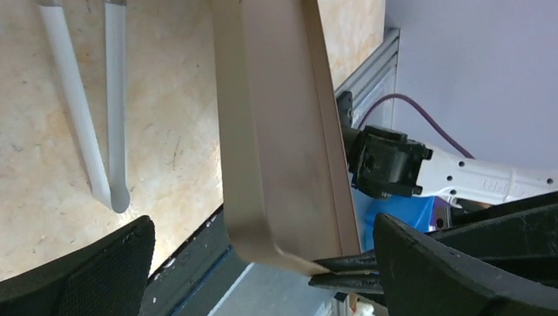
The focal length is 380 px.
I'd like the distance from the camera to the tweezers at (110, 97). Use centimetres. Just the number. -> 26
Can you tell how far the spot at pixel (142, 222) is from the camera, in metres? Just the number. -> 0.13
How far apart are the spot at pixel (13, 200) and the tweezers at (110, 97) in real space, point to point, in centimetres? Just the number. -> 9
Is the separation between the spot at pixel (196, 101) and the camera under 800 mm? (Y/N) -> Y
